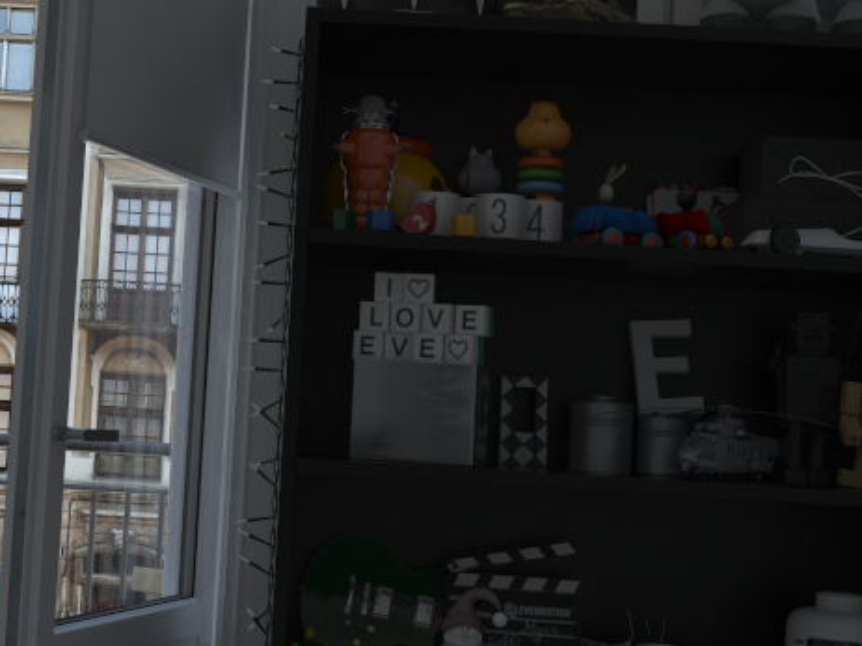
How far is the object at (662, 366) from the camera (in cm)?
247.3
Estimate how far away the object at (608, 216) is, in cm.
230.6
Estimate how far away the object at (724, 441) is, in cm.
230.5
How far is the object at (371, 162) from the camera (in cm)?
229.8
